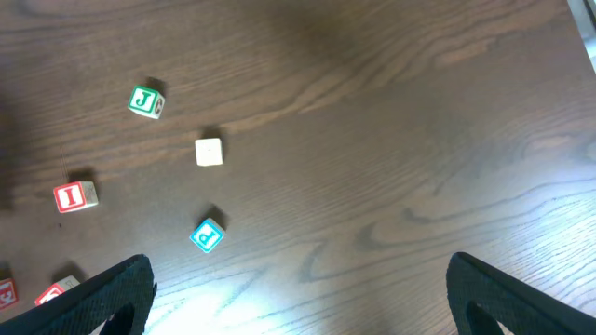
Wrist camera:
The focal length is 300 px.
From the camera's view, which of right or left makes the statement 'the block at column 75, row 194 lies to the ___ of the cube at column 208, row 235' true?
Answer:
left
Which of the cube at column 208, row 235 or the block at column 75, row 194 does not have the other one to its left, from the camera's view?
Answer:
the block
